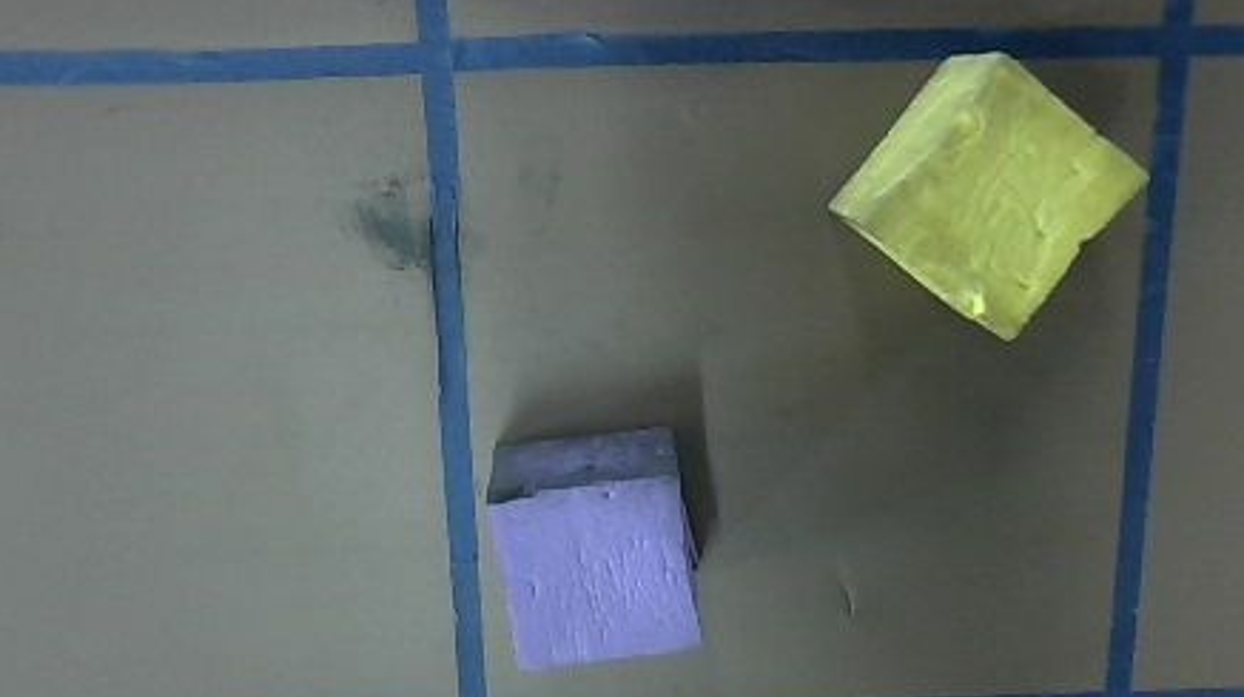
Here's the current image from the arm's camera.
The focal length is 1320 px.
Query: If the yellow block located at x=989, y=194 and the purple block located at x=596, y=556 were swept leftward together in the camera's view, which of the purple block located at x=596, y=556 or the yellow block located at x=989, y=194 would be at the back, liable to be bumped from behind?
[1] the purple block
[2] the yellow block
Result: 2
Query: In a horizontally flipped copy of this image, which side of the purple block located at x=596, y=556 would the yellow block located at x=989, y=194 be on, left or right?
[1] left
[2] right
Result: 1
